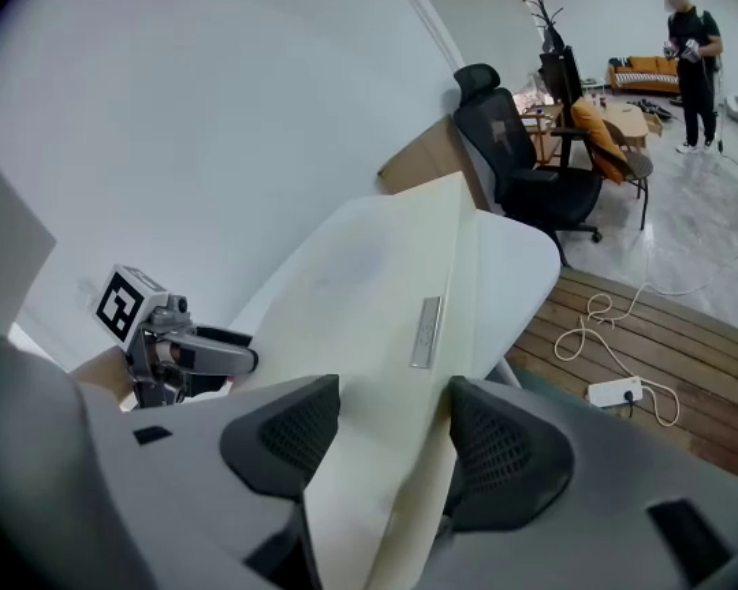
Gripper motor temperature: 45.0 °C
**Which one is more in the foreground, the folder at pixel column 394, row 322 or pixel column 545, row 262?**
The folder at pixel column 394, row 322

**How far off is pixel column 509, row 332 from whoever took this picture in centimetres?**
12.9 centimetres

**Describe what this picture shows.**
A gripper holds a pale, flat item over a table, with a second gripper to the left and chairs, a power strip and a standing person in the room beyond.

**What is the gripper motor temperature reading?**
45.0 °C

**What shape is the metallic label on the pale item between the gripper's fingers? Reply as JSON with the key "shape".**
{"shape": "rectangle"}

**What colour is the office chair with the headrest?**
The office chair is black.

